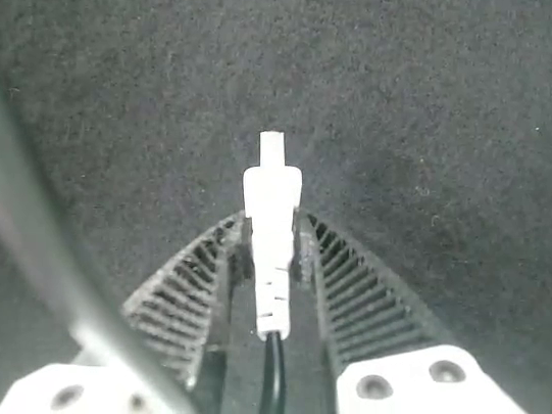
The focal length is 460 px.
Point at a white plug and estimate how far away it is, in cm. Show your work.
Position in the image: (270, 190)
Endpoints: (272, 131), (272, 331)
Apparent size = 331 − 131 = 200 px
True size ≈ 5.5 cm
Distance = focal length × true size ÷ apparent size = 460 × 5.5 ÷ 200 = 12.7 cm
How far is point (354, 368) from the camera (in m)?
0.08
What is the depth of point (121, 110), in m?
0.19
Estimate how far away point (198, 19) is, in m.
0.19
